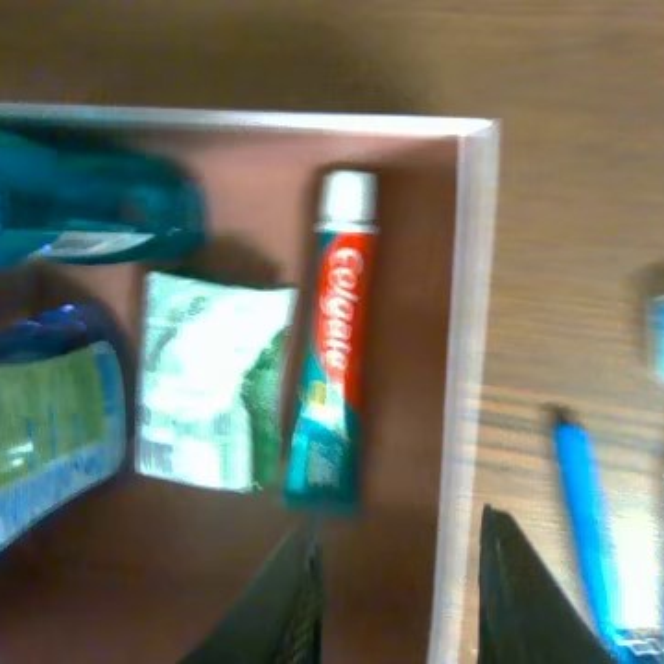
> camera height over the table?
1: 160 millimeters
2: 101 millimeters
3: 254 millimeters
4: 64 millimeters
3
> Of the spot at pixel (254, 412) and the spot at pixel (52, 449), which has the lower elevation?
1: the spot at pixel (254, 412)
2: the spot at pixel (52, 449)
1
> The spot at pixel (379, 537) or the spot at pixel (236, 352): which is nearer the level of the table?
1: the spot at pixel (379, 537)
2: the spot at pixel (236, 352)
1
